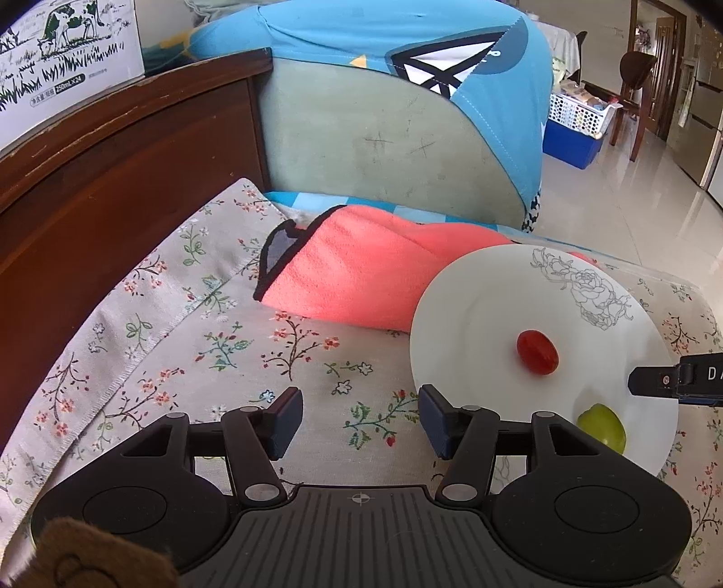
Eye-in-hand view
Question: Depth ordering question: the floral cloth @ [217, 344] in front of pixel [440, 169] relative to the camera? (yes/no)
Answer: yes

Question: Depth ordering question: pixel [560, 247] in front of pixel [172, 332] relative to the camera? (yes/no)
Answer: no

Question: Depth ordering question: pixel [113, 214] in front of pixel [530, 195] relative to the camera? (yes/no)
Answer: yes

